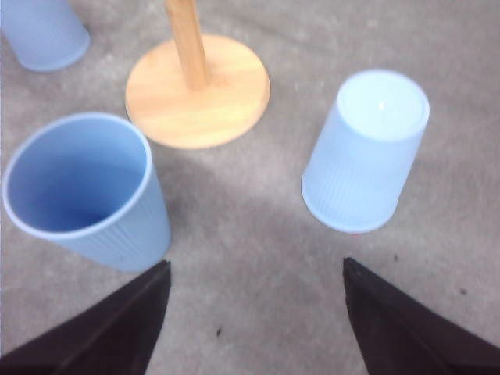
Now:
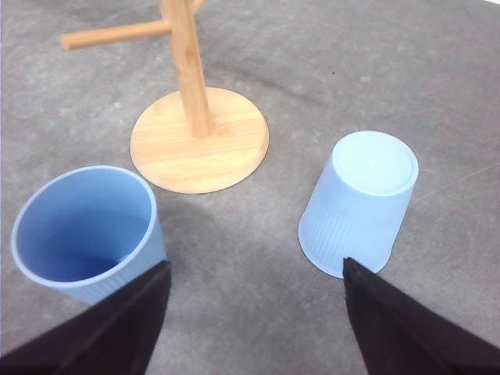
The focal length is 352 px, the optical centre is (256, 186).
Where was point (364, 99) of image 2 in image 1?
[371, 46]
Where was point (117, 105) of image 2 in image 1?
[110, 57]
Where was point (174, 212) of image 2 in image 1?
[173, 169]
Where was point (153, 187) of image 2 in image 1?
[150, 142]
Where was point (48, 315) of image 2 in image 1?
[49, 272]
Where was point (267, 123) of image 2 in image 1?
[268, 72]
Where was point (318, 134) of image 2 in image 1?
[322, 84]
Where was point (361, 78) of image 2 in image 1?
[368, 22]
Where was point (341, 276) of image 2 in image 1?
[345, 229]
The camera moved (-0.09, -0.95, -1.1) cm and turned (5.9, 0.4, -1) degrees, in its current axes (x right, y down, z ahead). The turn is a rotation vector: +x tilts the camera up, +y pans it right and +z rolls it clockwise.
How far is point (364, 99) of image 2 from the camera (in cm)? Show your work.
In image 1: (371, 46)
Lens distortion: small
With the camera's turn undone = (371, 46) rotated by (-5.9, -0.4, 1) degrees = (366, 89)
Shift in y = 89 - 99 = -10 px
Pixels from centre = 89 - 186 = -97 px
Depth = (focal length * move down - pixels from centre * move ahead) / shift = (352 * (-0.95) - (-97) * (-1.1)) / (-10) = (-334.4 - 106.7) / (-10) = -441.1 / (-10) = 44.1 cm
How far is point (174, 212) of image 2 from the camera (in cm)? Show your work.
In image 1: (173, 169)
Lens distortion: small
With the camera's turn undone = (173, 169) rotated by (-5.9, -0.4, 1) degrees = (170, 204)
Shift in y = 204 - 212 = -8 px, too small to triangulate
Depth: about 34.1 cm
